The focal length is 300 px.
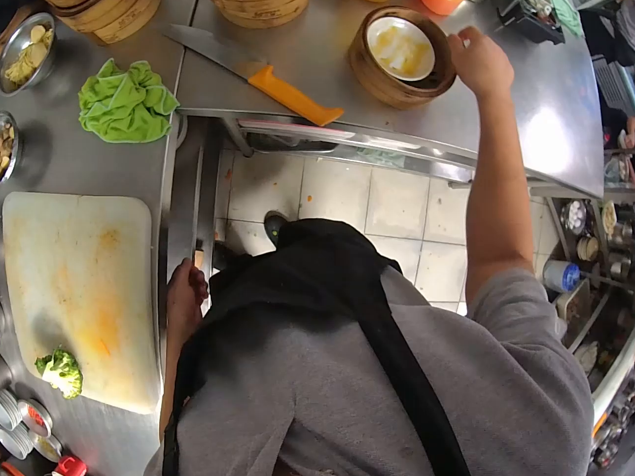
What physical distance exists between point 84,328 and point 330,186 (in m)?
1.107

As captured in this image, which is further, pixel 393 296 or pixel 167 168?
pixel 167 168

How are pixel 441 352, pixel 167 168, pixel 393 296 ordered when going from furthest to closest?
pixel 167 168
pixel 393 296
pixel 441 352

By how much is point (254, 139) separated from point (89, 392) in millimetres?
923

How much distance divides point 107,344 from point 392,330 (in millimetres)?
457

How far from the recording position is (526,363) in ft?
0.505

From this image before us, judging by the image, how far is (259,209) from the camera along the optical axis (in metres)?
1.274

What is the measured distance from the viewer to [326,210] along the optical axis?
1.331m

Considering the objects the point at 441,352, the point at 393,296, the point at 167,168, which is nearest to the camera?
the point at 441,352

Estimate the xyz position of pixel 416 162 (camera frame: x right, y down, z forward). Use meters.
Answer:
(0.412, -0.302, 1.173)

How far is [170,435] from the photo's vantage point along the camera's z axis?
210mm

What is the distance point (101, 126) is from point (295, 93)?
313mm

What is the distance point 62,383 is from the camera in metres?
0.352

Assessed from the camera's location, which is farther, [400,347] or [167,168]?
[167,168]

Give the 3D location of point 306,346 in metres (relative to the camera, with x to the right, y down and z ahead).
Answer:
(-0.007, 0.084, 0.225)

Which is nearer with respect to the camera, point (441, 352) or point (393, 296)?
point (441, 352)

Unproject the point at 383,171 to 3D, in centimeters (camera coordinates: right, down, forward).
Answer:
(30.0, -29.7, 133.2)

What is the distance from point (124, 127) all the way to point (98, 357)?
1.294 feet

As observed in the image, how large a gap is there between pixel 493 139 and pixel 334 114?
0.226 meters

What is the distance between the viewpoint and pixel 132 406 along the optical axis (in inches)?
16.67

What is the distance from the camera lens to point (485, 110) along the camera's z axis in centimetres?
31.9

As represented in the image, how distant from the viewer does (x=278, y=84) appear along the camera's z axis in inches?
15.58

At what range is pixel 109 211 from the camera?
37.3 centimetres
